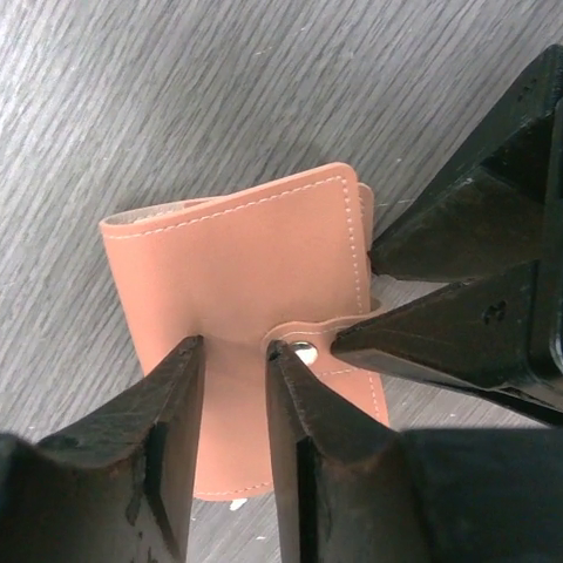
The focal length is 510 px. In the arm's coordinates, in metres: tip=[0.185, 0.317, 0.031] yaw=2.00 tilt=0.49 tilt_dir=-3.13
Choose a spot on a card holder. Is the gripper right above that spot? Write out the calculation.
Card holder: at (238, 266)
Spot straight below the gripper: (231, 349)
Gap right in the image ≈ 0.002 m
Gap up in the image ≈ 0.028 m
Image right, in the arm's axes = (cos(yaw), sin(yaw)) = (cos(2.00), sin(2.00)) = (-0.416, 0.909)
Image up, in the arm's axes = (-sin(yaw), cos(yaw)) = (-0.909, -0.416)
Move = gap right * image right + gap up * image up = 0.002 * (-0.416, 0.909) + 0.028 * (-0.909, -0.416) = (-0.026, -0.010) m
Target = tip + move = (0.185, 0.317) + (-0.026, -0.010) = (0.159, 0.307) m
Distance to move = sqrt((-0.026)^2 + (-0.010)^2) = 0.028 m
Lined up (within 0.02 m)? 0.028 >= 0.02, so no
